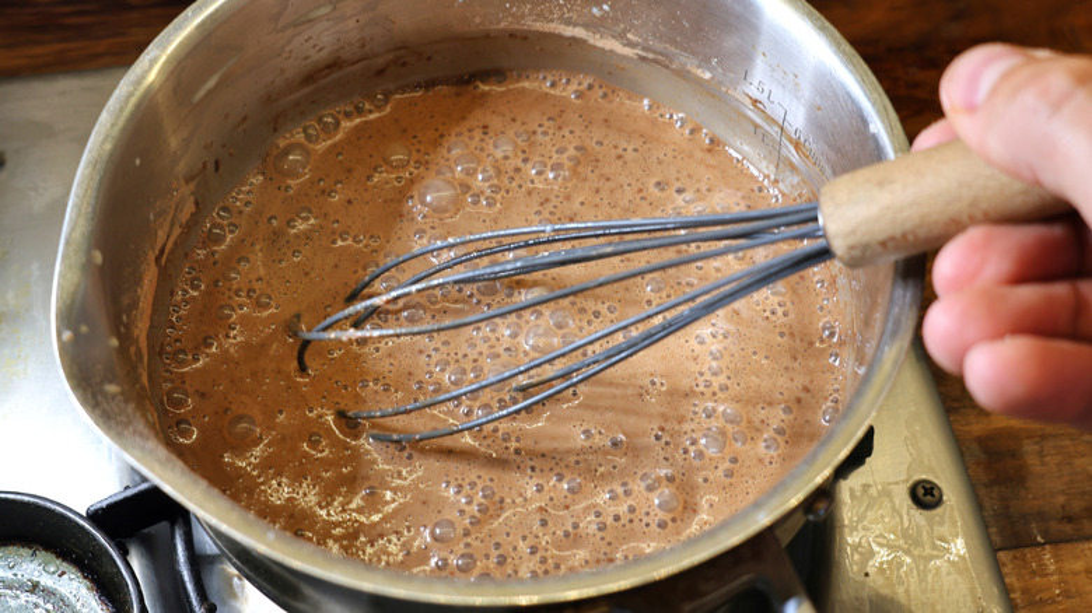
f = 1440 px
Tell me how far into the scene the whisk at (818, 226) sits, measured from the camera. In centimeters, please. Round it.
37 centimeters.
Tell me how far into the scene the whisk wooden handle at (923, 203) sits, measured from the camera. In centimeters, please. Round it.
33 centimeters.
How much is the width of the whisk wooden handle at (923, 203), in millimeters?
22 millimeters.
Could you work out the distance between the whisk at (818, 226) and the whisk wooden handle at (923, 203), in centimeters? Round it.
4 centimeters.
